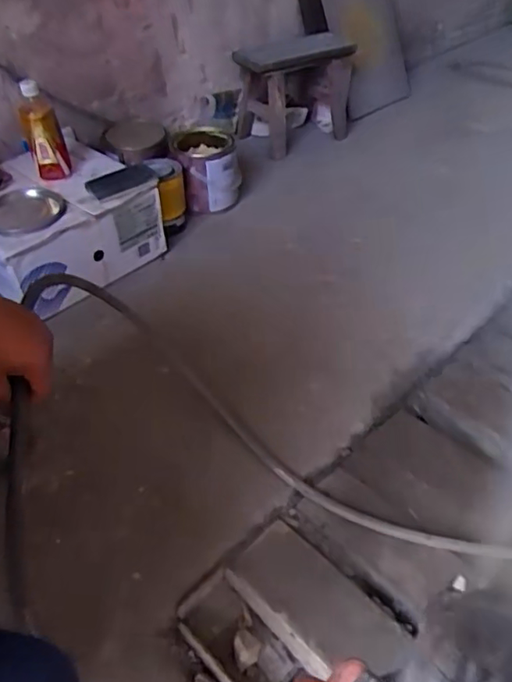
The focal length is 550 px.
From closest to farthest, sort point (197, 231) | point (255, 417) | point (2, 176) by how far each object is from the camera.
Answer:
1. point (255, 417)
2. point (2, 176)
3. point (197, 231)

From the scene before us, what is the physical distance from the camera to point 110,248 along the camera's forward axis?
110.2cm

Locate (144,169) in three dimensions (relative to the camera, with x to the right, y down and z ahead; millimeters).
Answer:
(-228, -351, 1124)

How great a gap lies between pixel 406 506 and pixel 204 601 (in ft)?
1.002

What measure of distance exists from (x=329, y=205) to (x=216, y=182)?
0.292 m

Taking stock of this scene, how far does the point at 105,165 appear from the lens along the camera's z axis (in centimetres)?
115.3

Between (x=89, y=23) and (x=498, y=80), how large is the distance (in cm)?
145.0

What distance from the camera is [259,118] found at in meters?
1.601

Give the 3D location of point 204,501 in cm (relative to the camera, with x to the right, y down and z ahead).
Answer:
(-7.5, 23.4, 79.9)

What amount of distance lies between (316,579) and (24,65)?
44.45 inches

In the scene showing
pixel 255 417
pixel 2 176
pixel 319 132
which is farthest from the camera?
pixel 319 132

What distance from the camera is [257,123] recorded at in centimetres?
162.1

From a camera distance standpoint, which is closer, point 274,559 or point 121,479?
point 274,559

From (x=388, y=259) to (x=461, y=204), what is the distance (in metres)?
0.285

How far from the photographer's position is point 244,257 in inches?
48.29

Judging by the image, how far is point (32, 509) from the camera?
783 millimetres

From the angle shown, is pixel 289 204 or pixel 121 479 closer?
pixel 121 479

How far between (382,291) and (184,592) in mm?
700

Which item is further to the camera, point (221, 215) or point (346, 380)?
point (221, 215)

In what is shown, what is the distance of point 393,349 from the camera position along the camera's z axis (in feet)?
3.319

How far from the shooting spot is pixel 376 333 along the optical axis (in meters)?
1.040

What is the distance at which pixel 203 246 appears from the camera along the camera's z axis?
1260 mm

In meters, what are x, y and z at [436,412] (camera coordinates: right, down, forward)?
(0.305, 0.120, 0.924)
